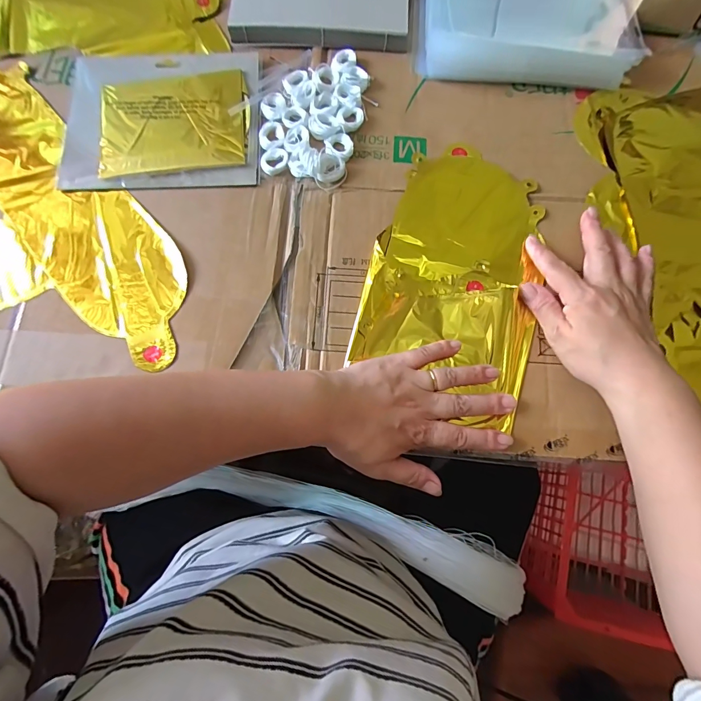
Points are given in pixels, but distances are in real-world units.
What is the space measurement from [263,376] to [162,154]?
279mm

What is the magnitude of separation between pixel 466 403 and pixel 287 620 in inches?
8.09

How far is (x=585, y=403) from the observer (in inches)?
12.96

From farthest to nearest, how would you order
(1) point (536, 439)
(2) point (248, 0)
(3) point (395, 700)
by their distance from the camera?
(2) point (248, 0) → (1) point (536, 439) → (3) point (395, 700)

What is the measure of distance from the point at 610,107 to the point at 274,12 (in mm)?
402

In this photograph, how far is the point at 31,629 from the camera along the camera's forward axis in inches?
7.85

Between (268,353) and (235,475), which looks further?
(235,475)

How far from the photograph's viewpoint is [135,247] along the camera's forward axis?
36.0 centimetres

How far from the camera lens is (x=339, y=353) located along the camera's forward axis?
342 millimetres

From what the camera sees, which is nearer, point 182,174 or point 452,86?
point 182,174

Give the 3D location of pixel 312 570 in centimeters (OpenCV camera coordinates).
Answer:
(-3.2, 18.5, 31.8)

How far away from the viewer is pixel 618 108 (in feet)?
1.320

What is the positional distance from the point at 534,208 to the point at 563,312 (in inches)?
4.47

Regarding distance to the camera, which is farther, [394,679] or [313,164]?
[313,164]

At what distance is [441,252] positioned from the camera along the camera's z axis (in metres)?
0.359

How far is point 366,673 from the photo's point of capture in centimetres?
19.9

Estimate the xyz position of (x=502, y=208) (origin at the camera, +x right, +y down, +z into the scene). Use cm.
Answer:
(14.9, -13.8, 36.9)

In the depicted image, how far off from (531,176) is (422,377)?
0.240m

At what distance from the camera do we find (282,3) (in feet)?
1.532

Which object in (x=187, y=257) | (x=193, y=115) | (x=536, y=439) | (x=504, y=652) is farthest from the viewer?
(x=504, y=652)

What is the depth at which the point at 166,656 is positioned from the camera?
0.183 meters

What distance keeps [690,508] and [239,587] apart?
0.301 m

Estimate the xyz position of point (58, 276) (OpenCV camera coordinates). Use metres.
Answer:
(-0.277, -0.070, 0.359)
